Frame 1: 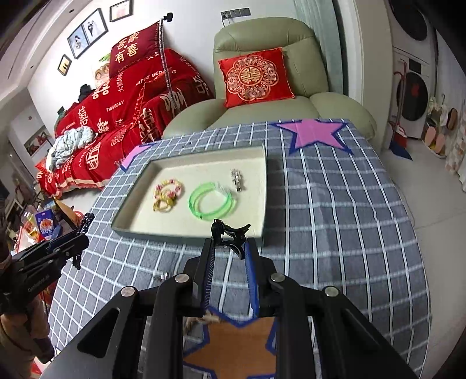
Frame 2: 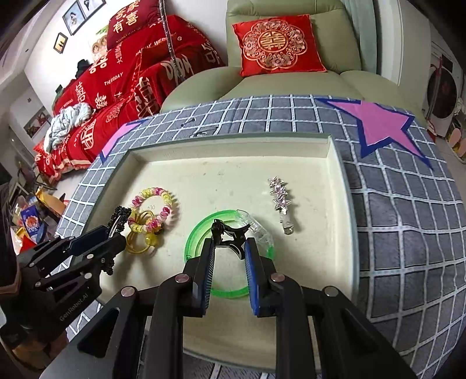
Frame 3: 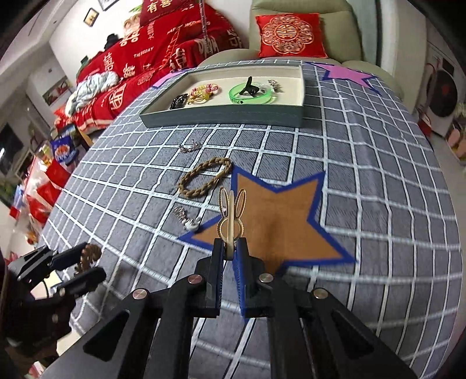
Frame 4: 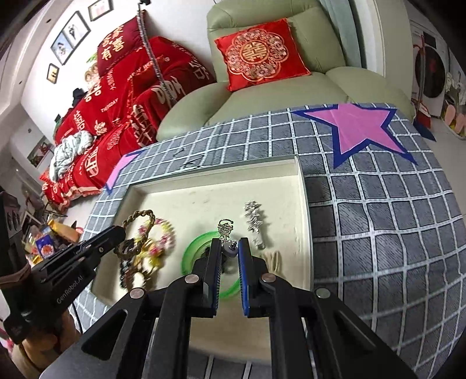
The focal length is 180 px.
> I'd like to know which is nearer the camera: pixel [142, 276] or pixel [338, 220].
Pixel [338, 220] is closer to the camera.
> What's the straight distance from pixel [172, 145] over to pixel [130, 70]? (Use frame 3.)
They're about 198.3 cm apart.
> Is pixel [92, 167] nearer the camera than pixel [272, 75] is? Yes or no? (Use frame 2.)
Yes
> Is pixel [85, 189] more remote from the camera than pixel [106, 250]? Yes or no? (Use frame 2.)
Yes
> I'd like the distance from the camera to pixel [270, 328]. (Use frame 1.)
Close to 16.6 cm.
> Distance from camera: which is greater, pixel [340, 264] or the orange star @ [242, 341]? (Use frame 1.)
Pixel [340, 264], it's more distant.
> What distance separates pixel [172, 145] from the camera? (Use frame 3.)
Around 26.0 cm.
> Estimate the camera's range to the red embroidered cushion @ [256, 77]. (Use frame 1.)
Its depth is about 83.7 cm.
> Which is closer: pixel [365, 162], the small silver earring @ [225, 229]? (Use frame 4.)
The small silver earring @ [225, 229] is nearer the lens.
